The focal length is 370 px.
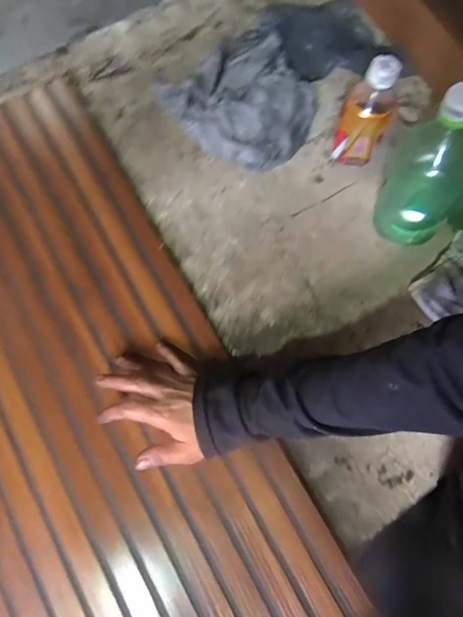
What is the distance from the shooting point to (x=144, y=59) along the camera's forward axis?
0.551 meters

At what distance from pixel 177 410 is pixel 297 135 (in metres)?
0.399

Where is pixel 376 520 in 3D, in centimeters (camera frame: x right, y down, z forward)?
(16.1, 23.5, 39.8)

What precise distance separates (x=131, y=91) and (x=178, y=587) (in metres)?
0.633

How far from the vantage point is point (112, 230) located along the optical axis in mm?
484

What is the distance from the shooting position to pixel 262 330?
0.462 metres

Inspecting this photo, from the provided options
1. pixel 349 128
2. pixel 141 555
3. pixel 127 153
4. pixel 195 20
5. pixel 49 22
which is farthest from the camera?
pixel 49 22

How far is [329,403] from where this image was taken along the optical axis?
0.333 metres

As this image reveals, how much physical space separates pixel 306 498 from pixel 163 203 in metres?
0.405

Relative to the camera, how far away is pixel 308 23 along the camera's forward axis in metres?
0.554

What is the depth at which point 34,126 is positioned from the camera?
0.526m

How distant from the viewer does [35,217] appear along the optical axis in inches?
19.40

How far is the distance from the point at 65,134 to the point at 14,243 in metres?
0.166

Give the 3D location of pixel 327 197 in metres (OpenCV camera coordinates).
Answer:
(0.130, -0.150, 0.506)

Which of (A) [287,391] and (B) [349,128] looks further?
(B) [349,128]

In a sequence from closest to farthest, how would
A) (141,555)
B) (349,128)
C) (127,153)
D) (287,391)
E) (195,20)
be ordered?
(287,391) < (141,555) < (349,128) < (127,153) < (195,20)

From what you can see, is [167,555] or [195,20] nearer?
[167,555]

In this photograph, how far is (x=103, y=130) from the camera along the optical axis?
0.529 metres

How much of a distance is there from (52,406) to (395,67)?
1.715ft

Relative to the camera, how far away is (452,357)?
28.8 cm

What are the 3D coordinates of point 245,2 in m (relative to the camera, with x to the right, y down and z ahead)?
(0.024, -0.499, 0.627)

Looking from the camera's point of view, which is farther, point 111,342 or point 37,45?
point 37,45

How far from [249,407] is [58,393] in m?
0.226
